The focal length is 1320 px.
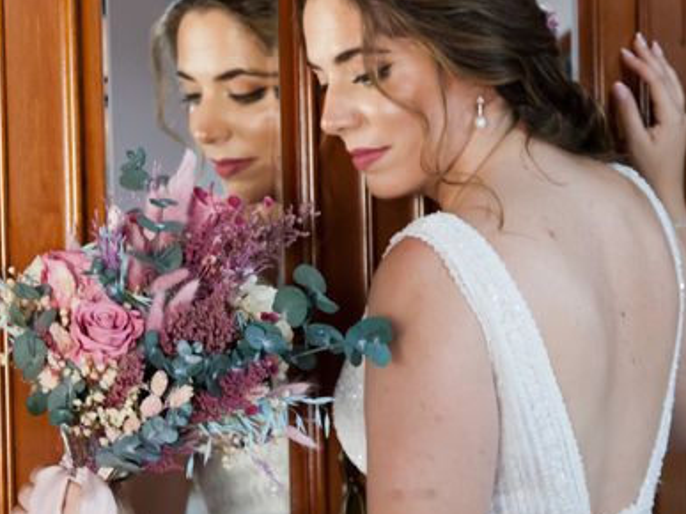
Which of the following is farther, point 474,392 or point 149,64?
point 149,64

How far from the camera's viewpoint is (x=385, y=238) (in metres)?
1.85

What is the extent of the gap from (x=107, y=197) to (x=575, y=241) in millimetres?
618

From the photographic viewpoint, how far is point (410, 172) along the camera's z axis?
157 cm

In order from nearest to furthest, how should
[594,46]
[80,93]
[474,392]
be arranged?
[474,392] → [80,93] → [594,46]

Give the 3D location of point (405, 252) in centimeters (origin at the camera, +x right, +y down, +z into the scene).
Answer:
(7, 0, 139)

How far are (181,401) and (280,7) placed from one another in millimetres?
631

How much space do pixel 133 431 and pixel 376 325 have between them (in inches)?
11.2

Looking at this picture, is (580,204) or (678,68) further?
(678,68)

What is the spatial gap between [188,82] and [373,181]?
295 mm

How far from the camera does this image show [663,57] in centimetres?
202

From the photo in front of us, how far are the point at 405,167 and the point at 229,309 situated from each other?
0.91 feet

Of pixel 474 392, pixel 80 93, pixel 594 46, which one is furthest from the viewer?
pixel 594 46

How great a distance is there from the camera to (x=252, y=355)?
4.76ft

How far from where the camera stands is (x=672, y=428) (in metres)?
1.80

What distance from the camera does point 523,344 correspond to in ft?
4.38

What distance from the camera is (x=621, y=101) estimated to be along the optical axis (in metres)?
1.94

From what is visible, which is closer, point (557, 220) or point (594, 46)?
point (557, 220)

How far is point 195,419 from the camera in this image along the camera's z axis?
1439mm

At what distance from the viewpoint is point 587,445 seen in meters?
1.42

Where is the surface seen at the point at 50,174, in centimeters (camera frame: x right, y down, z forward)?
(-37, -11, 168)

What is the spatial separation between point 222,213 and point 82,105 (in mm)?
324

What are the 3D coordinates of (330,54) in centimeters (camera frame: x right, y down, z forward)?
(-2, -25, 162)
